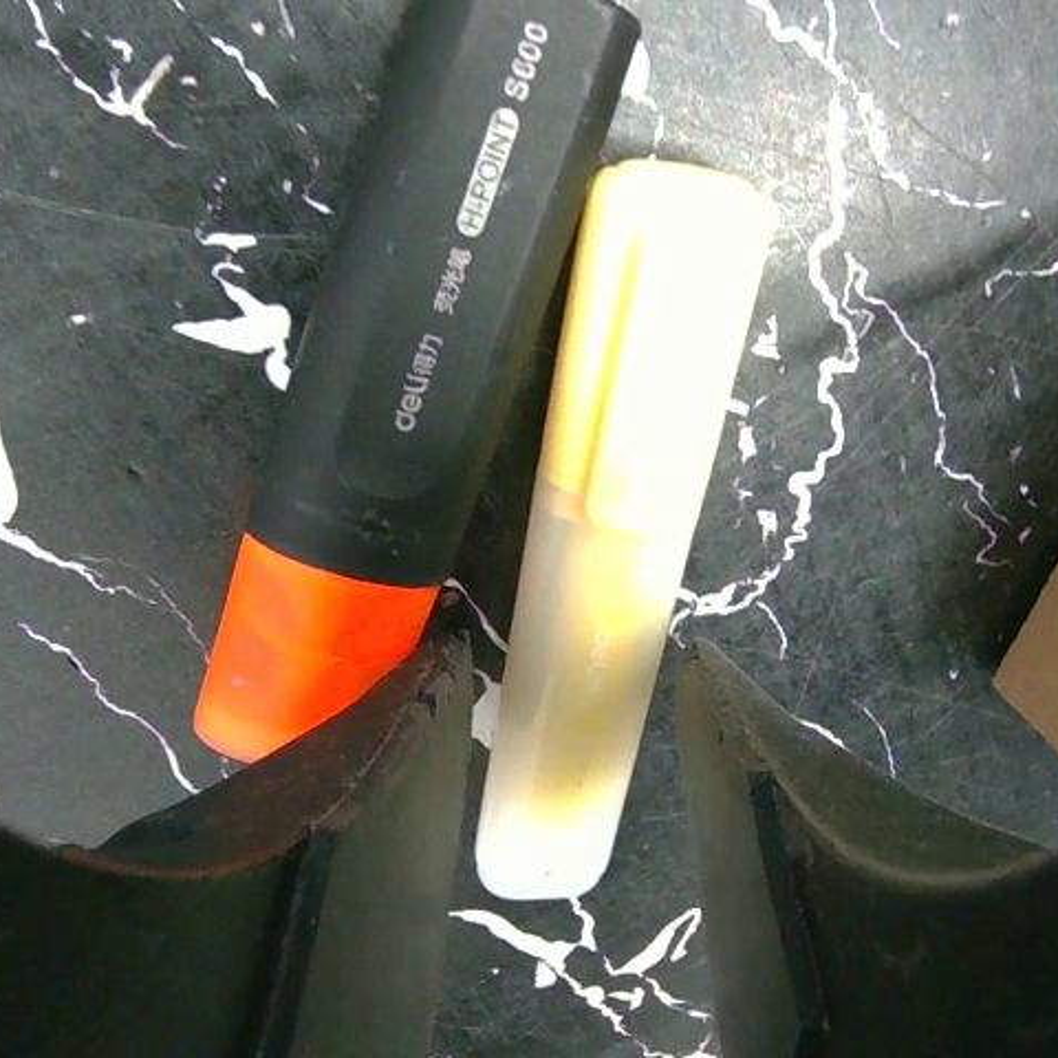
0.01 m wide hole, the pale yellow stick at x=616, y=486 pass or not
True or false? False.
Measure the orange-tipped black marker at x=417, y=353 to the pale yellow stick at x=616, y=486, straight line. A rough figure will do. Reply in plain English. The 3D distance between the orange-tipped black marker at x=417, y=353 and the pale yellow stick at x=616, y=486 comes to 0.03 m.
